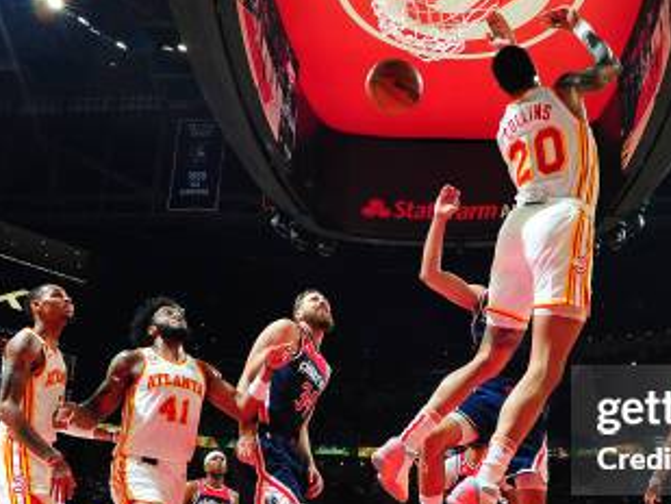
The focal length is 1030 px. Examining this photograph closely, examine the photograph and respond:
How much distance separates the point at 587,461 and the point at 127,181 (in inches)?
734

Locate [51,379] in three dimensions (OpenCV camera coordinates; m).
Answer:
(-1.42, 0.64, 5.34)

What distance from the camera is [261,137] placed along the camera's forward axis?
15.7 feet

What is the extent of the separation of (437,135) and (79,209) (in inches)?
752

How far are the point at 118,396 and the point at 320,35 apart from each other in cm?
211

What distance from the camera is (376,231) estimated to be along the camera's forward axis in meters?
5.52

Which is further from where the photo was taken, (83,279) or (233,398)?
(83,279)

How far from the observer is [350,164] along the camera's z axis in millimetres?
5593

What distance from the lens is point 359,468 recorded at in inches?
1283

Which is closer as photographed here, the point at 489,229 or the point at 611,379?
the point at 489,229

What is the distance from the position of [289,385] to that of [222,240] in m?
22.2

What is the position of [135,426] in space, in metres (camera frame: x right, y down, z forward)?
(-0.94, 0.83, 4.99)

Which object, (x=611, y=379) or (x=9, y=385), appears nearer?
(x=9, y=385)

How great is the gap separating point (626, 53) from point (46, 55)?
17113mm

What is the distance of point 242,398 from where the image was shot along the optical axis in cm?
519

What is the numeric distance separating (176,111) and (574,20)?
1751 centimetres

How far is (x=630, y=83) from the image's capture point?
498cm

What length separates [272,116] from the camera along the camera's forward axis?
485 centimetres

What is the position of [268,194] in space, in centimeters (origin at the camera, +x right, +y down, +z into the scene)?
(-34, -29, 531)

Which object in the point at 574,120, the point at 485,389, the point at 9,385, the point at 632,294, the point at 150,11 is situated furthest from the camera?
the point at 632,294

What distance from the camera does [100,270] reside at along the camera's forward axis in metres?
28.2

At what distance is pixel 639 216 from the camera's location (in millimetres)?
5439

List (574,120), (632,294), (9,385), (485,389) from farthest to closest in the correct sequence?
(632,294), (485,389), (9,385), (574,120)
